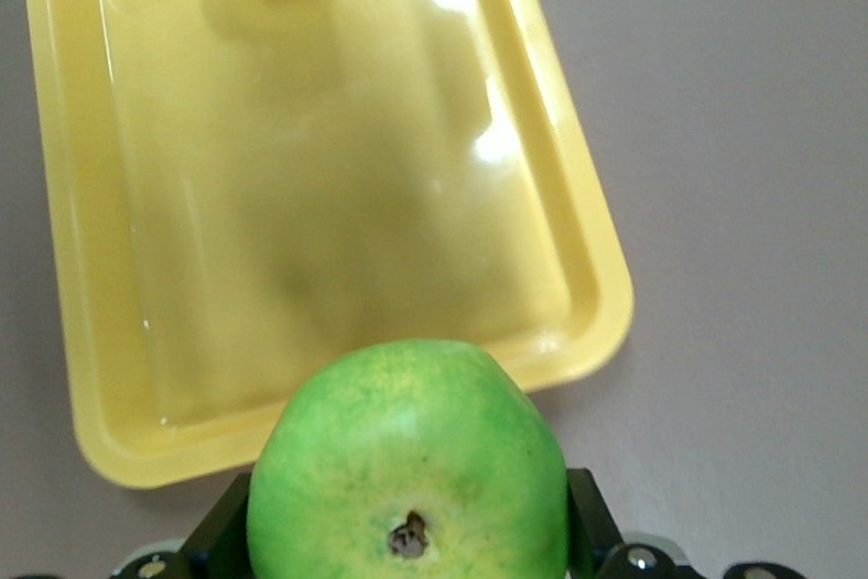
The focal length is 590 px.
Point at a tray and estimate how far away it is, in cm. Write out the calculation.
Location: (315, 181)
Edge pixels: (50, 203), (586, 143)
Size in pixels = sqrt((586 - 50)^2 + (203 - 143)^2) = 539 px
Physical size: about 26.2 cm
Depth = focal length * physical size / size in pixels = 590 * 26.2 / 539 = 28.7 cm
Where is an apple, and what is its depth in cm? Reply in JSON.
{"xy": [408, 508], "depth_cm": 11.4}
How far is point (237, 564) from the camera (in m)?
0.129
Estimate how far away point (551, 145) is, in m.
0.279
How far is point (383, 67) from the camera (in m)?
0.319
